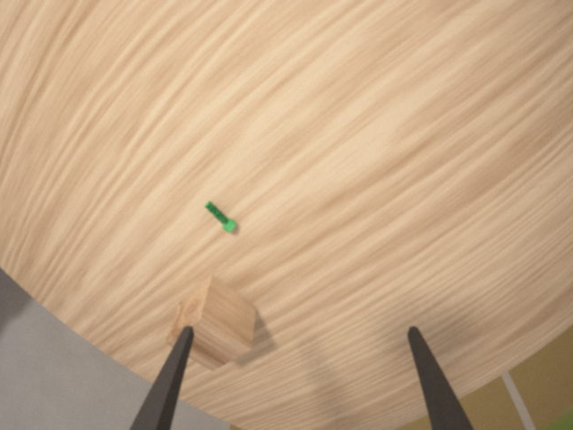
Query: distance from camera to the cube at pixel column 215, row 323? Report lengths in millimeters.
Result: about 218 mm
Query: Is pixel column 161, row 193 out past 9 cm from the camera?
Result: yes
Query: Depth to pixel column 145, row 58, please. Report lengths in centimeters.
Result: about 17.4 cm
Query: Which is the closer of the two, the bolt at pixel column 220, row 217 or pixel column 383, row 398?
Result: the bolt at pixel column 220, row 217
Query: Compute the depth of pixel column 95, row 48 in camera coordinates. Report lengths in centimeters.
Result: about 16.7 cm
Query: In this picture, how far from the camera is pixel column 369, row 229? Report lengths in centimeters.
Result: about 23.3 cm
